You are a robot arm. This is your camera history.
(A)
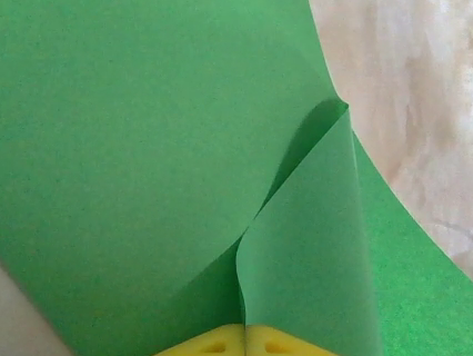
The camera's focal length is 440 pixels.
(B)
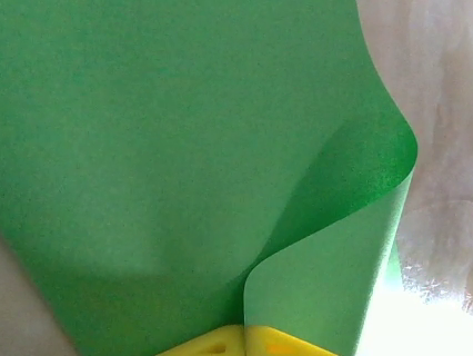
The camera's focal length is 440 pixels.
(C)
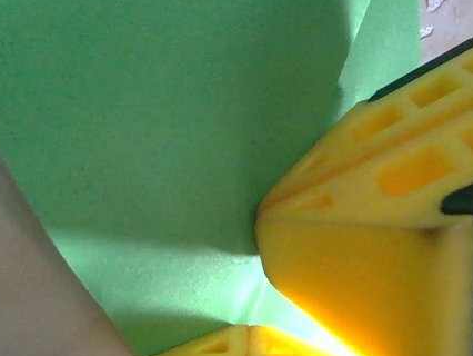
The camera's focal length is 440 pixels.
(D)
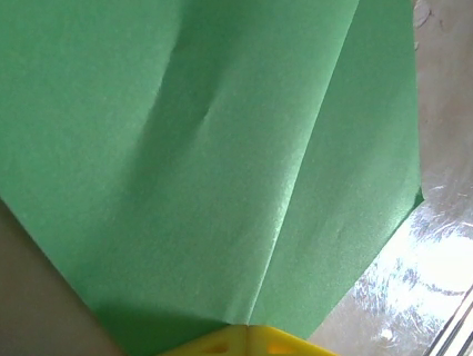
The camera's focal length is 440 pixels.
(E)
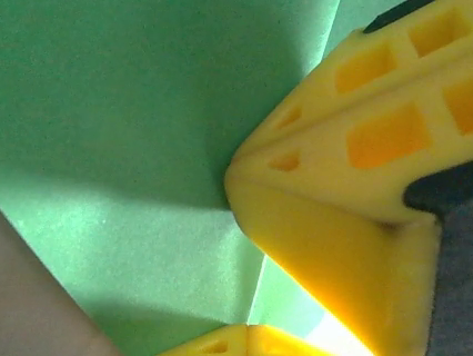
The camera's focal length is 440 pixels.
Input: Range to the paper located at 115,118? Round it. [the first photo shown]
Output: 8 centimetres.
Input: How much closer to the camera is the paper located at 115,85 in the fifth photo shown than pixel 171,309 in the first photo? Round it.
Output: 3 centimetres.
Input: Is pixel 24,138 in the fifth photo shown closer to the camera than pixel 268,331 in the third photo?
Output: Yes.
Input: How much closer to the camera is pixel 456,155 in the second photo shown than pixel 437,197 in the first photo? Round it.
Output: 3 centimetres.
